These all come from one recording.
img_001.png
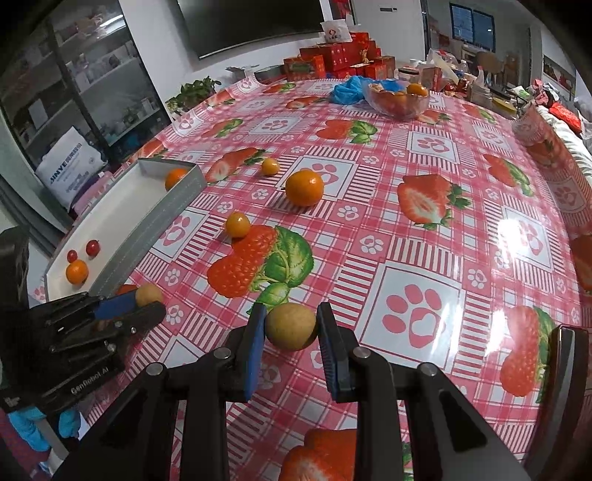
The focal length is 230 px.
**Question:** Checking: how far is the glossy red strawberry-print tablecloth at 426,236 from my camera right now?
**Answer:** Around 16.7 cm.

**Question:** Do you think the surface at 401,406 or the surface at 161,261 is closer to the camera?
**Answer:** The surface at 401,406.

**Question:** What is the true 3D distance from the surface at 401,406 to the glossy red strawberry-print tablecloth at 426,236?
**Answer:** Around 13.3 cm.

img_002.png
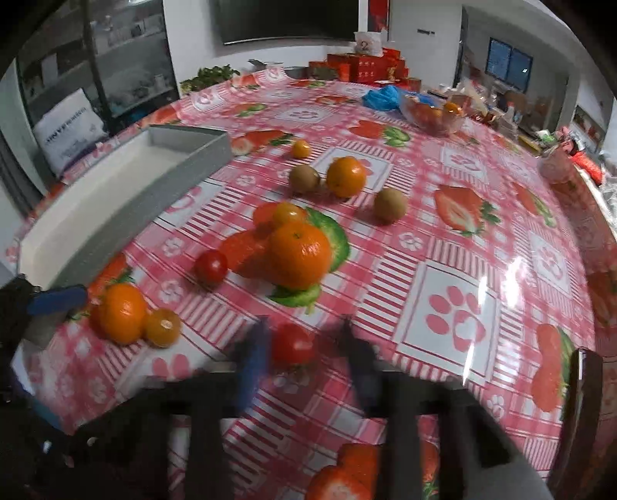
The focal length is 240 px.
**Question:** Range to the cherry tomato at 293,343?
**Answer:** Around 10.7 cm.

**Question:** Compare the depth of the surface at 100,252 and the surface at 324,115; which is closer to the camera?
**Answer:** The surface at 100,252.

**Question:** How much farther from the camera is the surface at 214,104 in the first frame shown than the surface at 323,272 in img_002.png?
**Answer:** 33.5 cm.

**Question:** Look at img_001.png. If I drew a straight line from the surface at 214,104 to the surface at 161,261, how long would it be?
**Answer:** Around 46.6 cm.

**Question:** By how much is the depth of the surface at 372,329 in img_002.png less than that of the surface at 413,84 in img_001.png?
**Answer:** 14.3 cm.

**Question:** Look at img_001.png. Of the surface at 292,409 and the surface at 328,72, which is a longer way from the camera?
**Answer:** The surface at 328,72.

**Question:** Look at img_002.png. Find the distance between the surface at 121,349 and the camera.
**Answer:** Around 11.7 cm.

